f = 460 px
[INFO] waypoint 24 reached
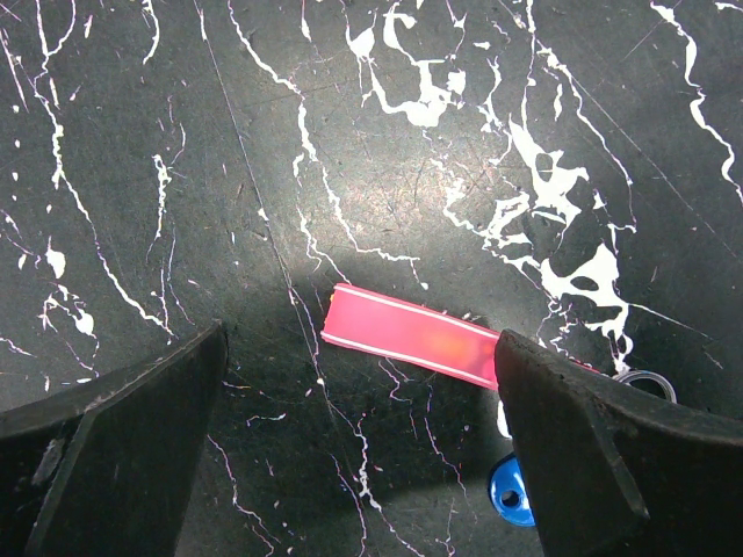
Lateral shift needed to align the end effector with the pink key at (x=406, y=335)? Right: 1.6 centimeters
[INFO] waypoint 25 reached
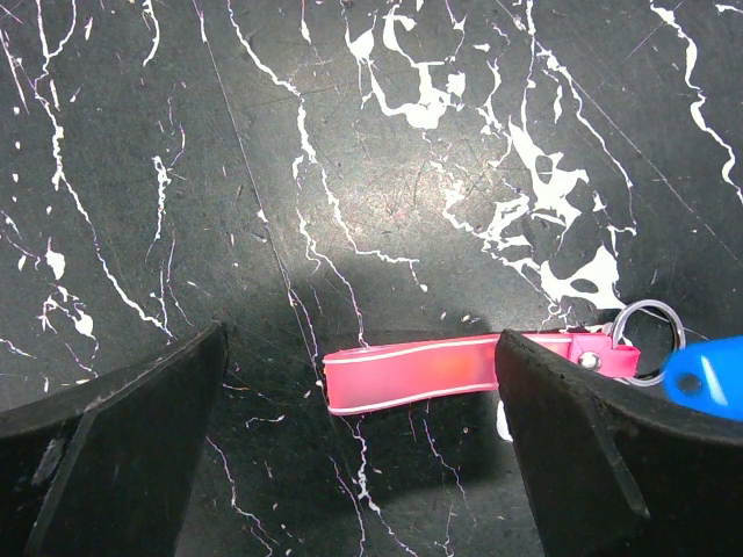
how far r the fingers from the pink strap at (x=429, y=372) Roughly 2.6 centimeters
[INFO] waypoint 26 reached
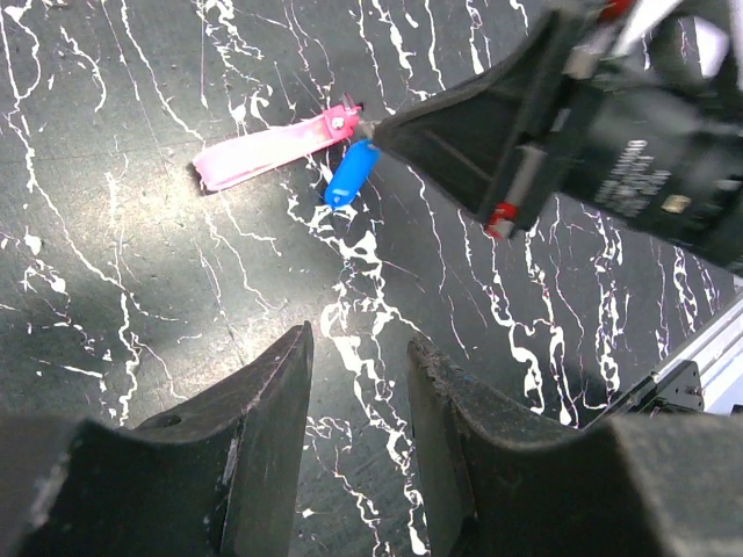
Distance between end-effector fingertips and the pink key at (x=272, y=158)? Roughly 16.0 centimeters
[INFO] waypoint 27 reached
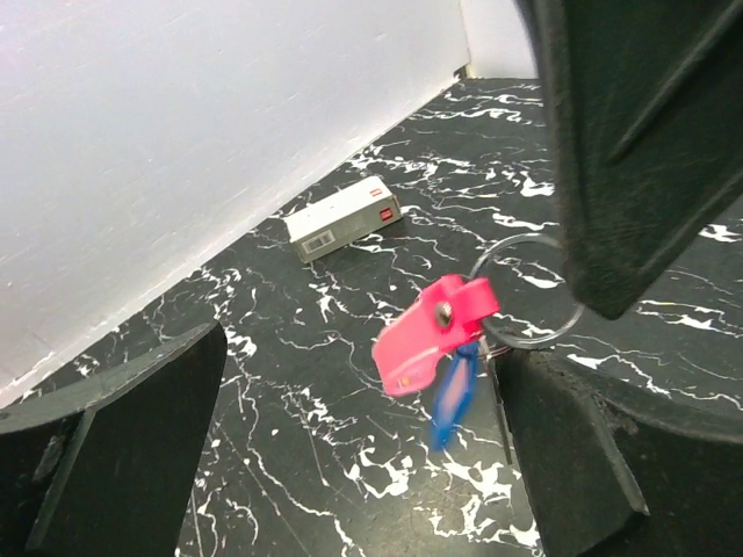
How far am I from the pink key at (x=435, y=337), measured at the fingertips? Roughly 2.8 centimeters
